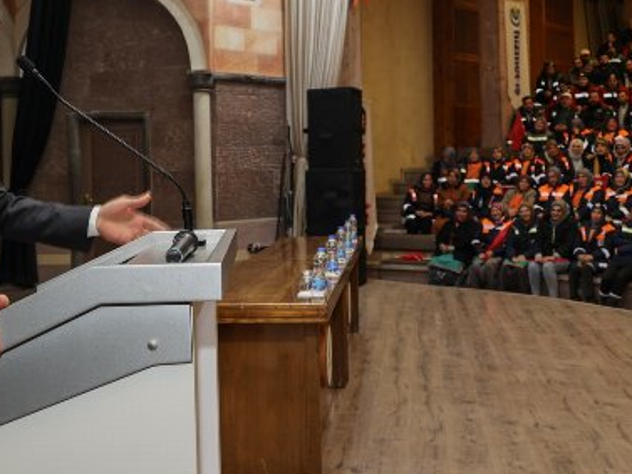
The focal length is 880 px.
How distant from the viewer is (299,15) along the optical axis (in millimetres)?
8179

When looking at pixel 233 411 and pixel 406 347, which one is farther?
pixel 406 347

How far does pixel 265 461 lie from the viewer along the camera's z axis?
3.02m

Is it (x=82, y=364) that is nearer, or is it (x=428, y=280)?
(x=82, y=364)

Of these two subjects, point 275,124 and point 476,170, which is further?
point 476,170

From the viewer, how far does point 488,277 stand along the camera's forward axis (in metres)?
7.78

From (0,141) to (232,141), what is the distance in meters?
1.98

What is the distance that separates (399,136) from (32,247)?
655 centimetres

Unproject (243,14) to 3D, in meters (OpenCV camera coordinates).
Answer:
(-0.65, -2.01, 7.83)

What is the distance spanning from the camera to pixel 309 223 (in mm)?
7130

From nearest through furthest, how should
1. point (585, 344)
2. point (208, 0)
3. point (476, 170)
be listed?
point (585, 344), point (208, 0), point (476, 170)

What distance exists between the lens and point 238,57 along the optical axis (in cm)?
782

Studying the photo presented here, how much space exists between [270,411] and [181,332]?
2015mm

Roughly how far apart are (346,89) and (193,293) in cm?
596

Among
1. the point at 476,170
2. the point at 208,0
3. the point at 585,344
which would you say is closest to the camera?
the point at 585,344

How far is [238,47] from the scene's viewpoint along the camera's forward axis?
781 cm

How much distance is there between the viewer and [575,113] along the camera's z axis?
411 inches

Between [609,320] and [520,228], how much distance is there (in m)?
2.12

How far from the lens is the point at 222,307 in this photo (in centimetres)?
296

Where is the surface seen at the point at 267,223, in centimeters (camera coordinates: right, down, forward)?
(-45, -13, 817)

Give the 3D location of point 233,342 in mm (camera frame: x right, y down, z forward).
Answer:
(-278, 355, 3040)

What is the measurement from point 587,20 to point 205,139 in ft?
31.3

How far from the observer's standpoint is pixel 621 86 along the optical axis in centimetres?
1117
